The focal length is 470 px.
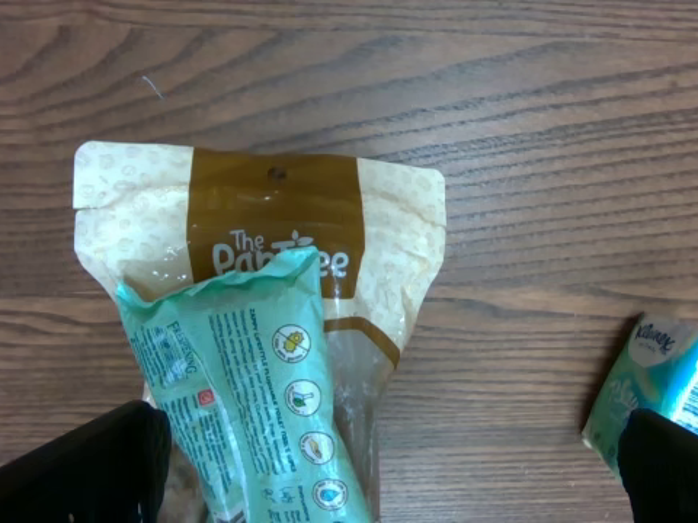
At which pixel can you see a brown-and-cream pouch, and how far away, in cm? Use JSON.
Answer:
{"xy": [272, 218], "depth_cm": 18.9}

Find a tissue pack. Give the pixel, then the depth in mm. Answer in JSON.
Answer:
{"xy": [672, 381], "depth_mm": 185}

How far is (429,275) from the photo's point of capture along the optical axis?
0.709 feet

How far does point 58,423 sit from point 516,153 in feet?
0.834

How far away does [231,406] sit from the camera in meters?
0.169

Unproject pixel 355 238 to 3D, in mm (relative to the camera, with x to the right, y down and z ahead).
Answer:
(3, -9, 192)

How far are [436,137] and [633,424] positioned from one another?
164 mm

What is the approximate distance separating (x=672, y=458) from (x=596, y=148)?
0.186m

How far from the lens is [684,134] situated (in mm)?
222

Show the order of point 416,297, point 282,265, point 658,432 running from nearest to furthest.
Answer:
point 658,432, point 282,265, point 416,297

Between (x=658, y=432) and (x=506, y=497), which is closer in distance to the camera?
(x=658, y=432)

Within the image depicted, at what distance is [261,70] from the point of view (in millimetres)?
220

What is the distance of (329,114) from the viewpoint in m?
0.222

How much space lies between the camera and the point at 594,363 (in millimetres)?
232

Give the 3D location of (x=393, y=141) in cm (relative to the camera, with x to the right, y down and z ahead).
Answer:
(2.1, -5.7, 22.3)

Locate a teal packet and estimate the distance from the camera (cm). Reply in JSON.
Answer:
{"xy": [237, 385], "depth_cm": 16.6}

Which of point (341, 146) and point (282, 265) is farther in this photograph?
point (341, 146)

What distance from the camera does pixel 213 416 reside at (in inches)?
6.83

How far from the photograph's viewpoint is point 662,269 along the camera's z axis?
0.748ft
